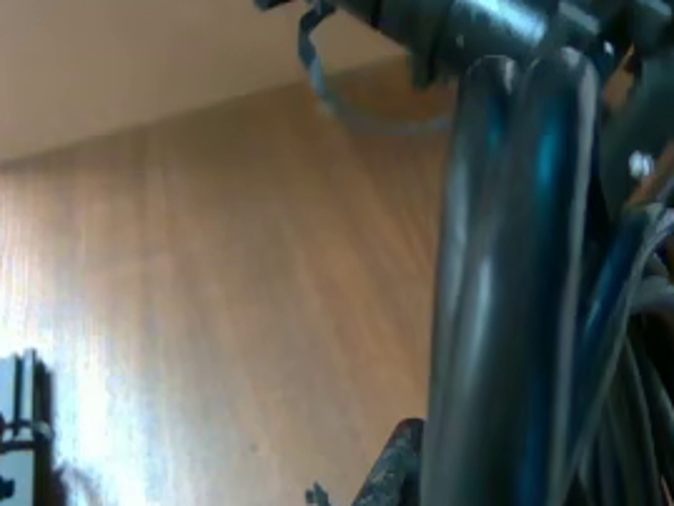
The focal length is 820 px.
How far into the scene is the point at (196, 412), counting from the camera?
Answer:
Approx. 26.0 in
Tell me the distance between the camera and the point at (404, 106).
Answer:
Approx. 37.5 in
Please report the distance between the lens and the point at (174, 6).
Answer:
Approx. 37.3 in
